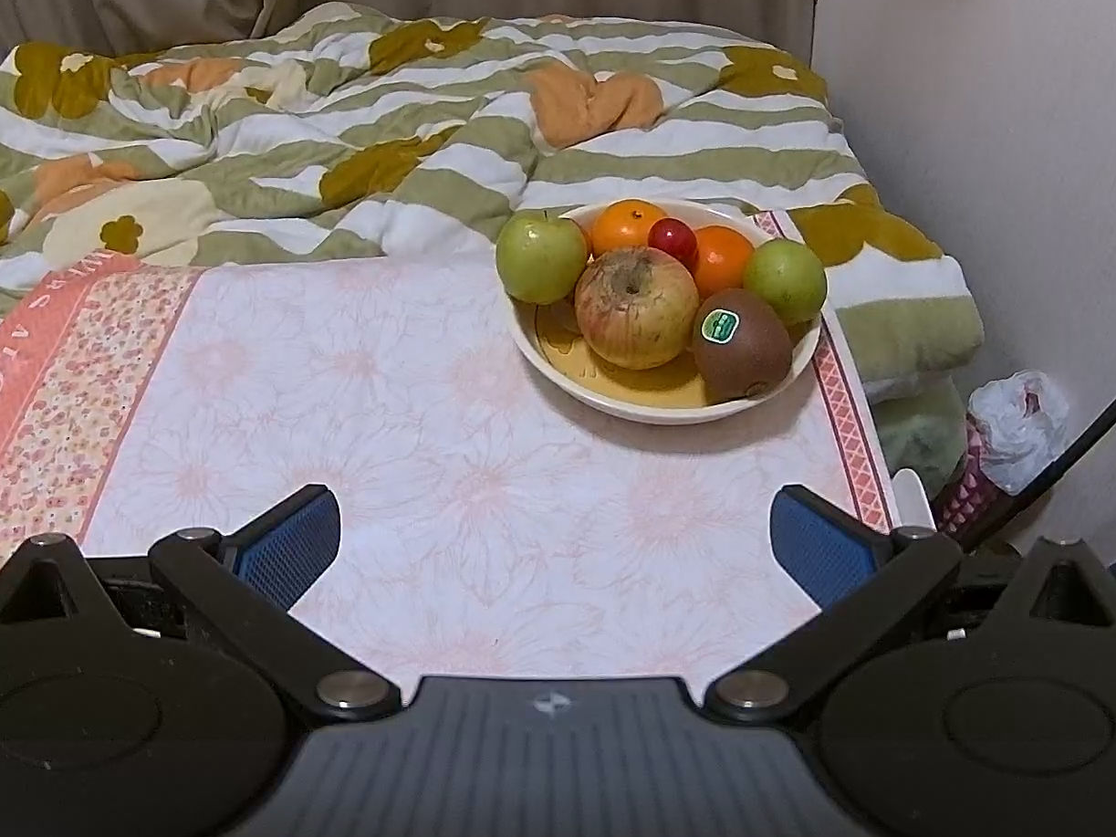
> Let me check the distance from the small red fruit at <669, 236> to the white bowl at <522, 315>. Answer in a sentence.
They're about 10.2 centimeters apart.
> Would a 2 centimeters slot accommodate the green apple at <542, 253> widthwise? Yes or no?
no
